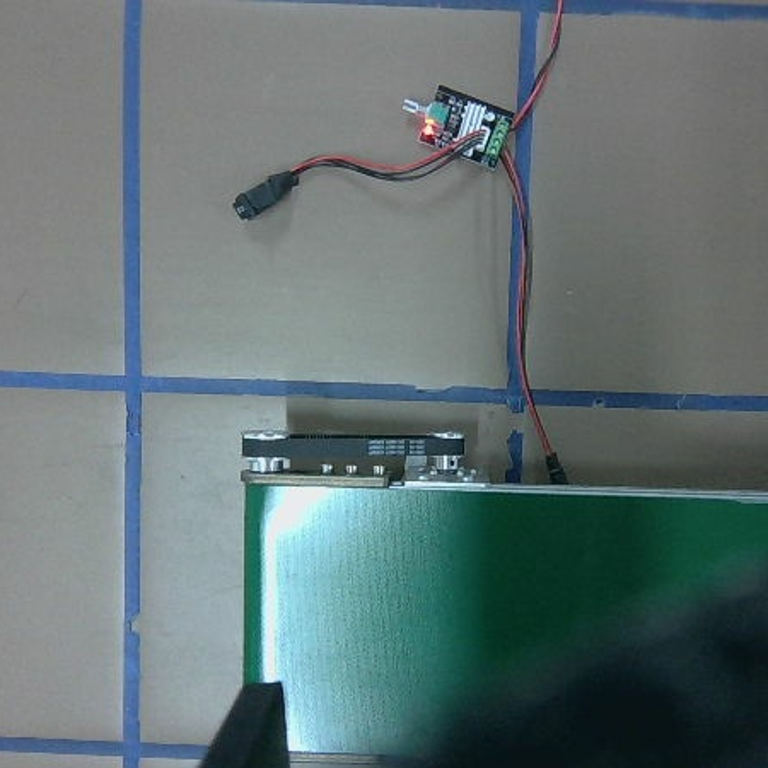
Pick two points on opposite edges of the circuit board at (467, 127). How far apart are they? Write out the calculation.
Real span ≈ 5.1 cm
Edge pixels: (425, 111), (503, 141)
Apparent span = √((503 - 425)² + (141 - 111)²) = 84 px
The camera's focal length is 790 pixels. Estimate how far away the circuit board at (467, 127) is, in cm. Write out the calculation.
Distance from the camera = focal length × real span / apparent span = 790 × 5.1 / 84 = 48.0 cm
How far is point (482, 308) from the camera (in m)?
0.494
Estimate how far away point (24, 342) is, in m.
0.495
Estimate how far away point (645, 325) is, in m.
0.496
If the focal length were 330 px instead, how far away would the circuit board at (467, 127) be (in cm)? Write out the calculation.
Distance from the camera = focal length × real span / apparent span = 330 × 5.1 / 84 = 20.0 cm
